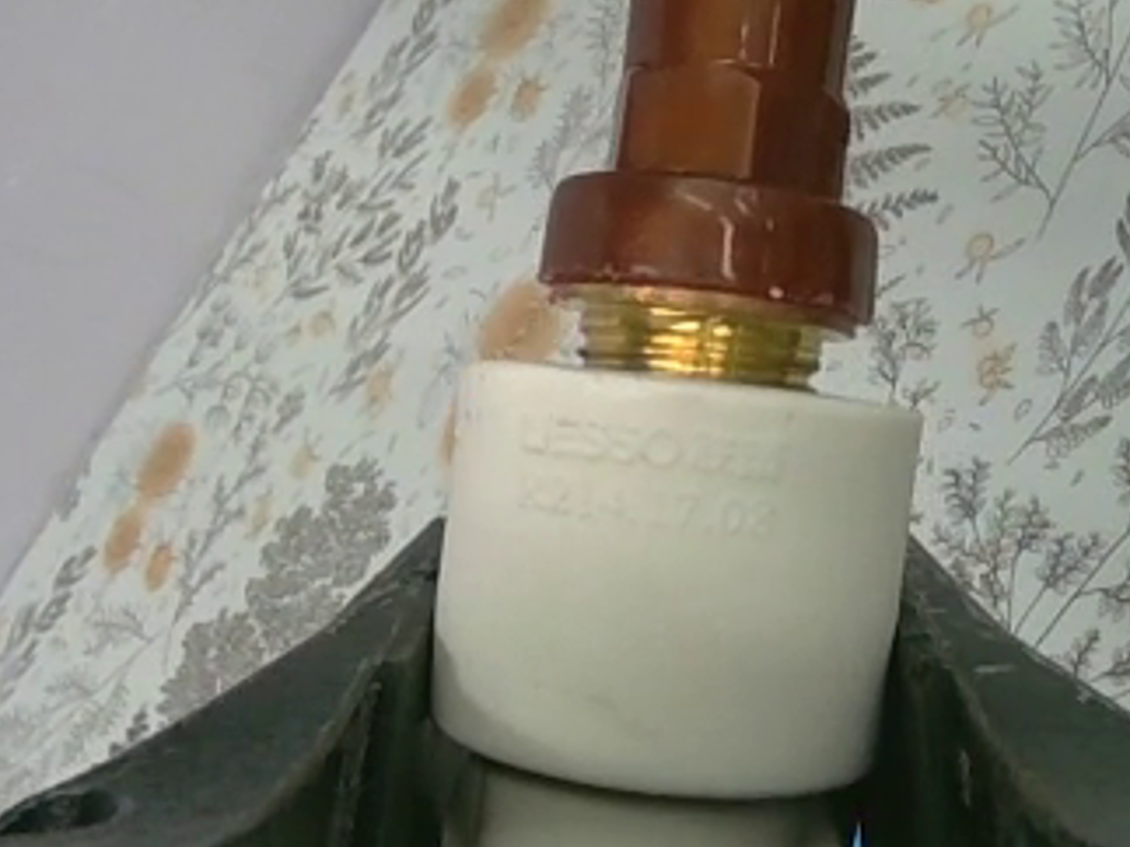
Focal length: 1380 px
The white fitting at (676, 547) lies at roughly 4 inches from the camera.
